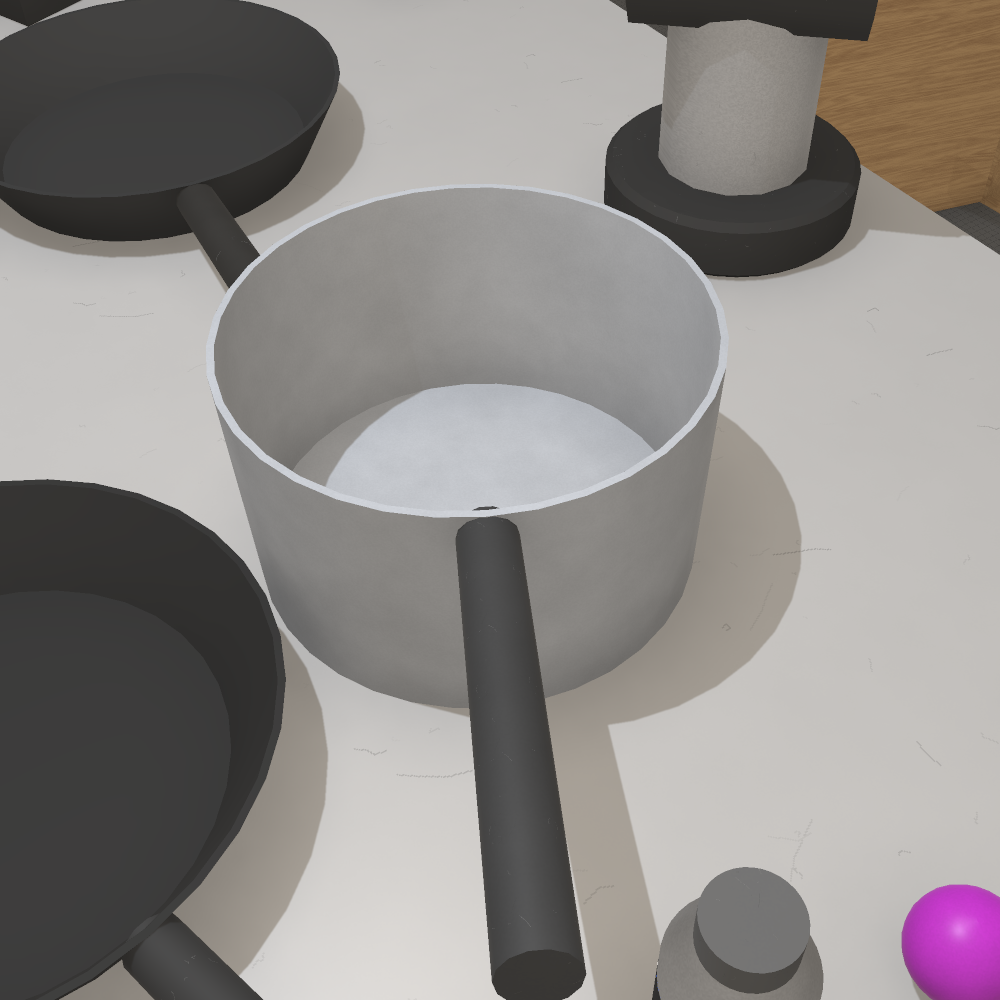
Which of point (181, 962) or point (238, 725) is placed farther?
point (238, 725)

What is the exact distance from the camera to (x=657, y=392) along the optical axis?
0.58m

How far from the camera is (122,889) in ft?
1.49

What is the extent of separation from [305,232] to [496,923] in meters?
0.33

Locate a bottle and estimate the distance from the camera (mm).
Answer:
(740, 943), 338 mm

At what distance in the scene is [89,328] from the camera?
682 mm

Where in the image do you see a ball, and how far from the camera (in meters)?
(954, 943), 0.400 meters

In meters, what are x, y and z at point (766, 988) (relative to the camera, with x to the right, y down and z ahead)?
(0.071, 0.130, 0.340)

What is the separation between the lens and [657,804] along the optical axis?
47.8 centimetres

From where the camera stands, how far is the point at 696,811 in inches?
18.71

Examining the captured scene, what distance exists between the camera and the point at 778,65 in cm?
63.8

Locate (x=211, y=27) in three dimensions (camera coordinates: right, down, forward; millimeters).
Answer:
(-193, -315, 853)

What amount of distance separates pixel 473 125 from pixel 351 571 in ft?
1.46

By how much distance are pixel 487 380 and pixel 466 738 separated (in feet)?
0.67

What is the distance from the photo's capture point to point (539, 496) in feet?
1.91

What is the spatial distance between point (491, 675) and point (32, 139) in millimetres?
601

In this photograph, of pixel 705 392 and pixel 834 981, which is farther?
pixel 705 392

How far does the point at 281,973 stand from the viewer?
0.44 metres
